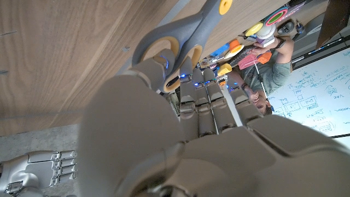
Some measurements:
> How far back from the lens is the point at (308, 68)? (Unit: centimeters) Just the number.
134.6
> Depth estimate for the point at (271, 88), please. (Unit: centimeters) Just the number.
118.9
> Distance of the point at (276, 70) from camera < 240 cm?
yes
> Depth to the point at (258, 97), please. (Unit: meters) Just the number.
1.213
